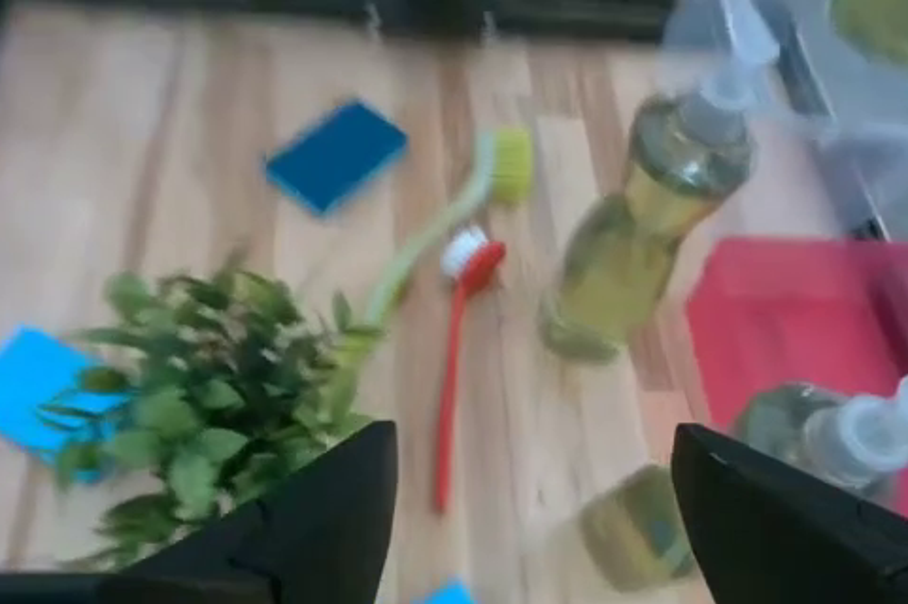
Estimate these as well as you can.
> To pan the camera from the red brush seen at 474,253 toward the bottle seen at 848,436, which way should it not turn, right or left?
left
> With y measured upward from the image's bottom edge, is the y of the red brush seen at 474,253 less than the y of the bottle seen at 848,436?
no
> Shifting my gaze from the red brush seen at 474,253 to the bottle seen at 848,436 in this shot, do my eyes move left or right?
right
